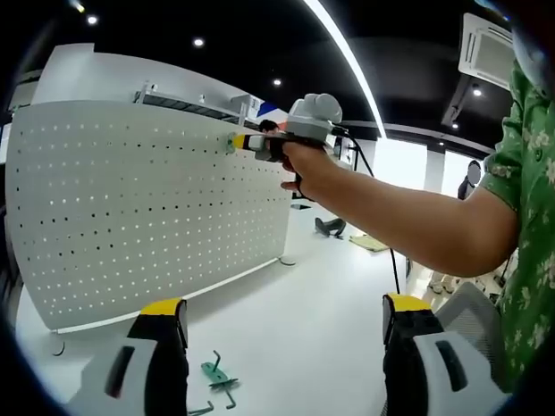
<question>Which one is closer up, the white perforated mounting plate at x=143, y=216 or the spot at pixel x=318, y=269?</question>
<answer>The white perforated mounting plate at x=143, y=216</answer>
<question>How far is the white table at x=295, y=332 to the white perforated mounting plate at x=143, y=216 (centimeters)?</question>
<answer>33.9 centimeters</answer>
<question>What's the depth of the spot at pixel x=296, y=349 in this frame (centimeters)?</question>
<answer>25.8 centimeters</answer>
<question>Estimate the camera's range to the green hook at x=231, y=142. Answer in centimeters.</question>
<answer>35.2 centimeters</answer>
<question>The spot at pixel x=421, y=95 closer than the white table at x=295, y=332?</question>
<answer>Nope</answer>
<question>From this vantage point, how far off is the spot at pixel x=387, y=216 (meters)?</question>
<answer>0.189 meters</answer>
